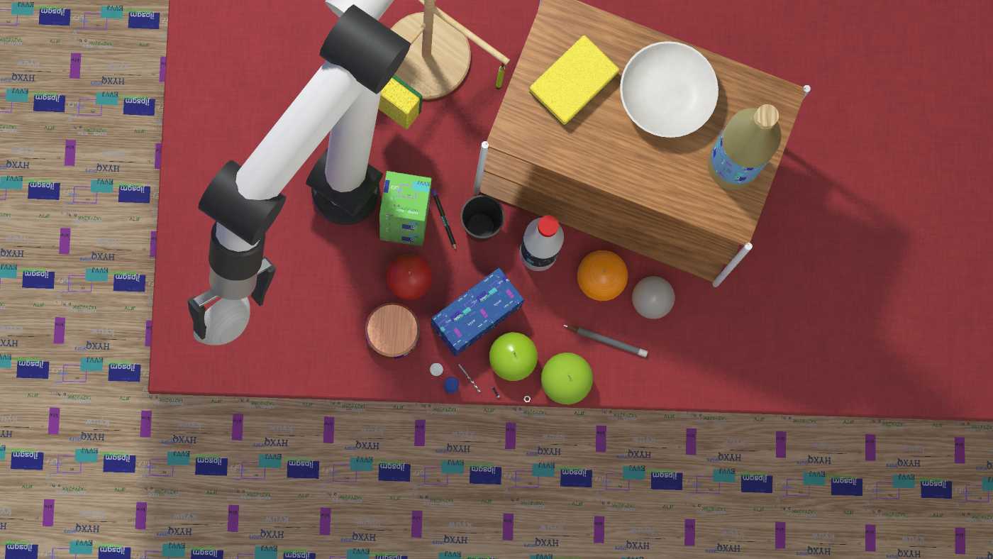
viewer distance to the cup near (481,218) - 3.60 m.
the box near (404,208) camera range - 3.38 m.
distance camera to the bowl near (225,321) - 3.29 m.
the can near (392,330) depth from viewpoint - 3.53 m.
